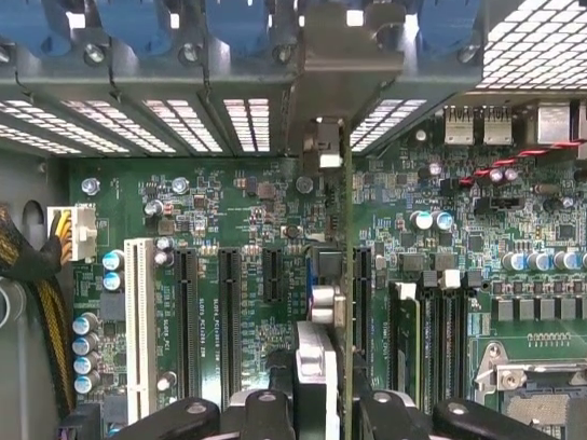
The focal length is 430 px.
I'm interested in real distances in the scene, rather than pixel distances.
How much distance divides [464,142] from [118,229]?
0.539 feet

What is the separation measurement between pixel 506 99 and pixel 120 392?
219 mm

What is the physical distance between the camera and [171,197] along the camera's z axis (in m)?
0.201

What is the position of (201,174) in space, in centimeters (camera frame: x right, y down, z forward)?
(-4.4, -2.2, 20.1)

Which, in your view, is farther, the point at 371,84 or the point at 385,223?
the point at 385,223

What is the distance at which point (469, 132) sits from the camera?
192 millimetres

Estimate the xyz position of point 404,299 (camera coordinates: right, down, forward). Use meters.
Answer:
(0.049, 0.035, 0.186)

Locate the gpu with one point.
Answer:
(346, 248)

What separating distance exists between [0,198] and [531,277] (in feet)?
0.775

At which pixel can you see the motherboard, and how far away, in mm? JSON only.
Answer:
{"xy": [270, 200], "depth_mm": 203}

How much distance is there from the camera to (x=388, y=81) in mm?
98

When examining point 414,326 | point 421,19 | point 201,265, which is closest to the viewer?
point 421,19

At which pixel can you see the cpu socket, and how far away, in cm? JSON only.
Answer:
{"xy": [550, 399], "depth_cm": 20.6}

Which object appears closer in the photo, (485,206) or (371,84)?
(371,84)

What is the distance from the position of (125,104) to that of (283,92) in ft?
0.135

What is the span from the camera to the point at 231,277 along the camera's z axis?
0.199 metres

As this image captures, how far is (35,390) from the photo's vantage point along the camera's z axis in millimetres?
178

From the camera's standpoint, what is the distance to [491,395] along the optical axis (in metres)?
0.206

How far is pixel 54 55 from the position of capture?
90 millimetres

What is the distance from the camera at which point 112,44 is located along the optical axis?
0.300ft
